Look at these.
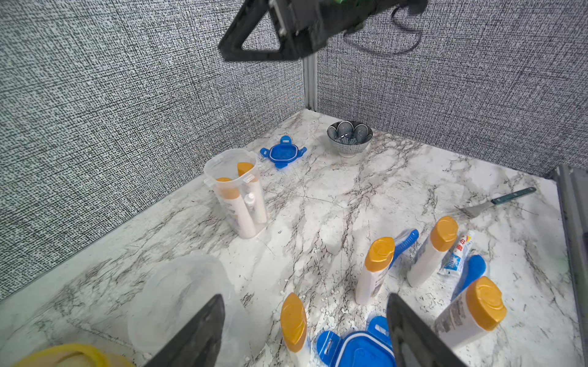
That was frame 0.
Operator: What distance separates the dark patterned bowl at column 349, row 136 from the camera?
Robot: Its depth is about 56.1 cm.
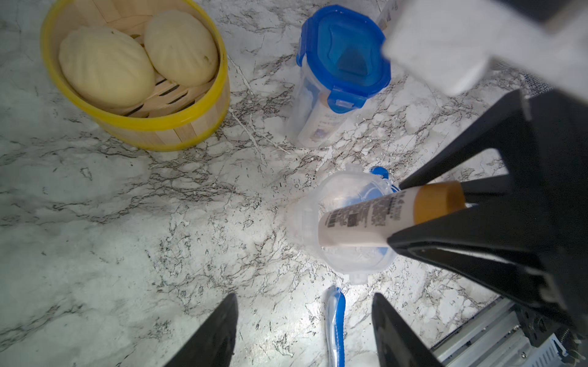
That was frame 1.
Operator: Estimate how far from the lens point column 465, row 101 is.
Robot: Approximately 42.9 cm.
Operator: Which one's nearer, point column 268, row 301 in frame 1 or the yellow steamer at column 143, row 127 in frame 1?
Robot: It's the yellow steamer at column 143, row 127 in frame 1.
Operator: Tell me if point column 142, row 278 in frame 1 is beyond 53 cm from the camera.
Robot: no
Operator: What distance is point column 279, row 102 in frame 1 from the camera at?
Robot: Point column 279, row 102 in frame 1 sits about 30.7 cm away.
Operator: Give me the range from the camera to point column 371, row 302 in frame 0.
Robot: It's about 28.7 cm away.
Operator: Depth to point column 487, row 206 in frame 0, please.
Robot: Maybe 40.2 cm.
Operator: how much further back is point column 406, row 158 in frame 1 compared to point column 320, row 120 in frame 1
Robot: 13.2 cm.
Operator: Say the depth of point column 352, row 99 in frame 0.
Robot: 71.1 cm.
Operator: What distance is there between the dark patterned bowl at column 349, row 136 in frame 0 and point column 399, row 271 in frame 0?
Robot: Just about 34.7 cm.
